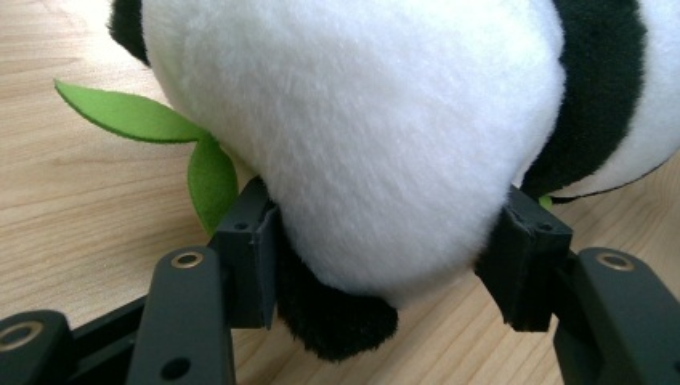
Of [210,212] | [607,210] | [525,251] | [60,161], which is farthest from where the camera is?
[607,210]

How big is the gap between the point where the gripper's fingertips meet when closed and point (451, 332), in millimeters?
68

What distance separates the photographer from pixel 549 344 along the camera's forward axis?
0.152 metres

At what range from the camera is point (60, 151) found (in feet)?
0.439

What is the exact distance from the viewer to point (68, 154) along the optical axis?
0.134 m

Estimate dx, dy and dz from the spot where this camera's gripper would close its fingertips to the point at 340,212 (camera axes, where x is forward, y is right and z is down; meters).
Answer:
(-0.037, -0.010, -0.002)

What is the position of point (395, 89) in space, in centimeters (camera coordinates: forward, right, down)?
(6.9, 1.1, -2.0)

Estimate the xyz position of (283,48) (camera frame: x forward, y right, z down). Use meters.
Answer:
(0.080, -0.013, -0.033)

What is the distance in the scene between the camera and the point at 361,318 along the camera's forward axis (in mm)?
82

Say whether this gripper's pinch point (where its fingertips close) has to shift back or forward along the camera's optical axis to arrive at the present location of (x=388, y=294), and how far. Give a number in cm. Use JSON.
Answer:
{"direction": "back", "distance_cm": 2.9}

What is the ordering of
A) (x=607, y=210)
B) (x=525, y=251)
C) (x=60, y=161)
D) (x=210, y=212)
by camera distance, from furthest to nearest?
1. (x=607, y=210)
2. (x=60, y=161)
3. (x=210, y=212)
4. (x=525, y=251)

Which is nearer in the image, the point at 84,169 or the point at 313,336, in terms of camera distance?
the point at 313,336

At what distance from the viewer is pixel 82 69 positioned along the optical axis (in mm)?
160

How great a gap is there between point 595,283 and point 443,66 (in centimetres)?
5.2

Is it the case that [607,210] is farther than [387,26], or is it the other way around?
[607,210]

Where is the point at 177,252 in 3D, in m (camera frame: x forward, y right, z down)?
(0.071, -0.033, 0.013)

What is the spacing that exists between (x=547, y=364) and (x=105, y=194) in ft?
0.629

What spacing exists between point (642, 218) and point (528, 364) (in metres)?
0.173

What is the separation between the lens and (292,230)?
8.3 cm

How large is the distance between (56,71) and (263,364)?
15.7 cm

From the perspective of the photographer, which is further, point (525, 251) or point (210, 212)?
point (210, 212)

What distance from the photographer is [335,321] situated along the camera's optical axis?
81 millimetres

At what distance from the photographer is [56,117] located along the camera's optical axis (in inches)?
5.58

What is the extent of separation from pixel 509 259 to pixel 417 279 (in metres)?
0.020

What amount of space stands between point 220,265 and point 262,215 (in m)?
0.014

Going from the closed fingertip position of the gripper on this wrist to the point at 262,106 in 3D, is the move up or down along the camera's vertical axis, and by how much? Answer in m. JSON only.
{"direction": "up", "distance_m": 0.028}

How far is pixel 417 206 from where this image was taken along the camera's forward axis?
0.074m
